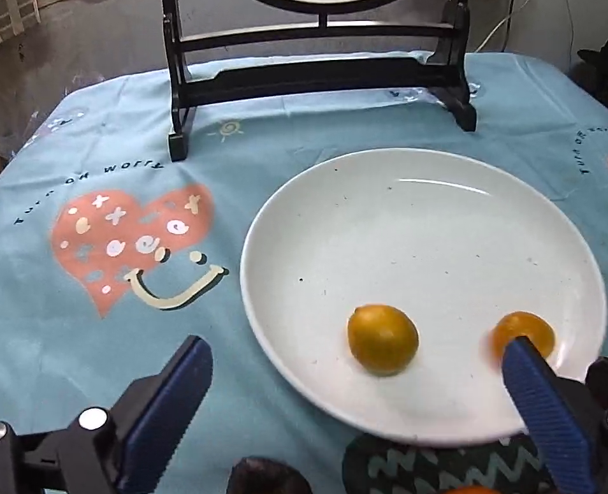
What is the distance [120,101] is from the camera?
1.690ft

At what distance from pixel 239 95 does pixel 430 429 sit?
40.4cm

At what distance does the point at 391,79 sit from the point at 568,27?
105.6cm

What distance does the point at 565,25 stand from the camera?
0.938m

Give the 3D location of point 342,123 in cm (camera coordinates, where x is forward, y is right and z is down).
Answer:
(43.1, 4.2, -14.0)

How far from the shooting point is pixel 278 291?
0.848ft

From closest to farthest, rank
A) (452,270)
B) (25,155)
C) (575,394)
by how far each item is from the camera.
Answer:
(575,394) < (452,270) < (25,155)

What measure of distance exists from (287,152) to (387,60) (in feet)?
0.618

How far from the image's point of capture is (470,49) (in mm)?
982

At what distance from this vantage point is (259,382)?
22.5 cm

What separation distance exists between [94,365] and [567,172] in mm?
475

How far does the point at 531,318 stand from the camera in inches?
7.94

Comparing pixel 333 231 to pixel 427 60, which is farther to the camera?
pixel 427 60

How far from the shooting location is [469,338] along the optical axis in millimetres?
235

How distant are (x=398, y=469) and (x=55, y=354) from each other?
239 millimetres

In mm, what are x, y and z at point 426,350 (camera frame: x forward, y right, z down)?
(233, 76, 66)

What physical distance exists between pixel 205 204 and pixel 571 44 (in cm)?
136.0

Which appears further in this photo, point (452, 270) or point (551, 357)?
point (452, 270)

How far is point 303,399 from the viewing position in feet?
0.710

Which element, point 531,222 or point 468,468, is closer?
point 468,468

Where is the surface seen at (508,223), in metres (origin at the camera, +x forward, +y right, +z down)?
(0.300, 0.173, -0.019)

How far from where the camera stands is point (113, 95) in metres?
0.529

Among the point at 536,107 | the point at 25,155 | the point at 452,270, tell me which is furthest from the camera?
the point at 536,107
